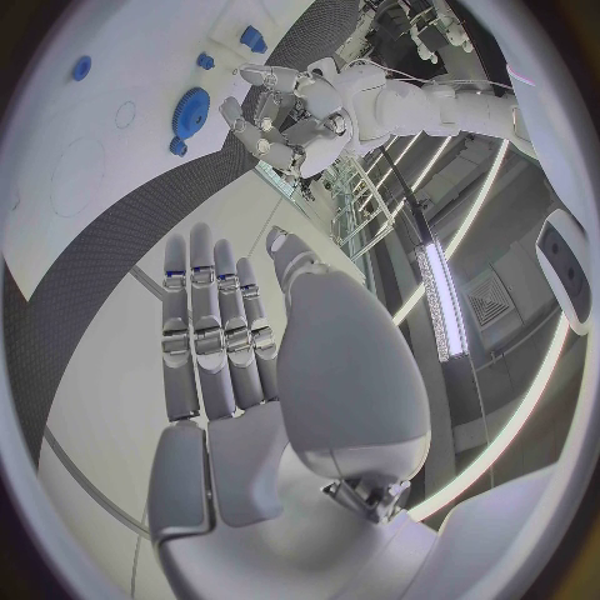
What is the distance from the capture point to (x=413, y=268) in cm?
194.4

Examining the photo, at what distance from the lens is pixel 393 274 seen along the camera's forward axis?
85.83 inches

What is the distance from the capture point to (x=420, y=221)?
54.9 centimetres

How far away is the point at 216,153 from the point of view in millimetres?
292

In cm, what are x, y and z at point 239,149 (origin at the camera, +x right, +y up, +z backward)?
(-15.1, 33.4, -38.3)

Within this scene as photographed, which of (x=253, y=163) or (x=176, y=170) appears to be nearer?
(x=176, y=170)

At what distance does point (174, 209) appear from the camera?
0.27 m

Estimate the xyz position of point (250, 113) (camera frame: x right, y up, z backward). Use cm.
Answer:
(-9.8, 33.9, -28.5)

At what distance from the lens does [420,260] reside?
53.6 centimetres

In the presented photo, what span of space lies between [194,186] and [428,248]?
0.77 m

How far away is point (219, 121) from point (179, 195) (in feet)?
0.44

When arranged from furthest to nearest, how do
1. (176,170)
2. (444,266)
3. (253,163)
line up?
(253,163)
(444,266)
(176,170)

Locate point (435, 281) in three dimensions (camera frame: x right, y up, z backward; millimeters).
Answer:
(519, 52, -488)

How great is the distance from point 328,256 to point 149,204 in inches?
43.31

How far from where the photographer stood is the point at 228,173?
0.43 metres

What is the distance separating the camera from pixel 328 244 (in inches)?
45.78

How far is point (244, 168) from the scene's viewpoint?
0.53 m

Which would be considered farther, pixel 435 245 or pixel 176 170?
pixel 435 245

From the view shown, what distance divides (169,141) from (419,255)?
2.516ft

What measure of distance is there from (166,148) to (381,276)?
2636 mm

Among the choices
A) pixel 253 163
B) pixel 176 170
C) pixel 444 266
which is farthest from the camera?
pixel 253 163

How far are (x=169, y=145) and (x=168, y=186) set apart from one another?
2.82 inches
